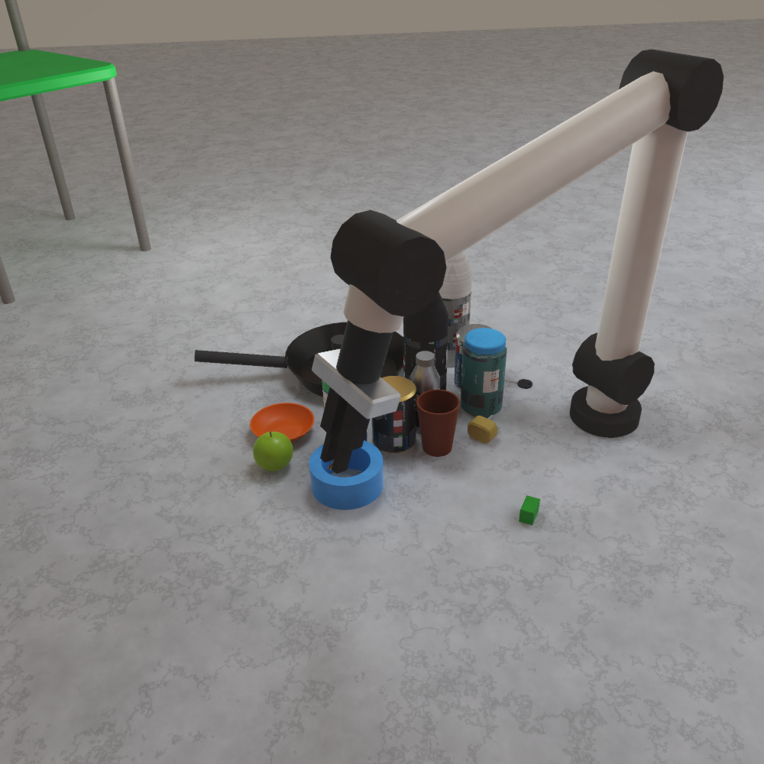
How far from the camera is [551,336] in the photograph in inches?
59.18

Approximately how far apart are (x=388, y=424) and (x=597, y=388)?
1.162 ft

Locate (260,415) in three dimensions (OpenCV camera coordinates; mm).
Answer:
(-213, 58, 1264)

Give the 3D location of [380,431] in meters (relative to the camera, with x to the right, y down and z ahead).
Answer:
(-0.002, 0.080, 1.176)

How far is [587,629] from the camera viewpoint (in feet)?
2.957

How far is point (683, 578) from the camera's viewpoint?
0.964m

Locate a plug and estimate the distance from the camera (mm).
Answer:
(483,428), 1195 mm

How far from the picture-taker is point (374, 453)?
112.3 centimetres

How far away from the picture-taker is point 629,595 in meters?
0.943

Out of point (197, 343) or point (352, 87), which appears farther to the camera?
point (352, 87)

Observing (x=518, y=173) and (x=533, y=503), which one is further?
(x=533, y=503)

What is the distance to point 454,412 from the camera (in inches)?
44.79

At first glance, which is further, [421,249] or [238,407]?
[238,407]

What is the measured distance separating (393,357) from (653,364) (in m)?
0.493

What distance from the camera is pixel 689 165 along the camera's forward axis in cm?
242.6

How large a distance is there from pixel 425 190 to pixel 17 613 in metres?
1.726

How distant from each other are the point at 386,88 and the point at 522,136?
1057mm

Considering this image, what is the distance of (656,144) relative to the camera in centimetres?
97.8
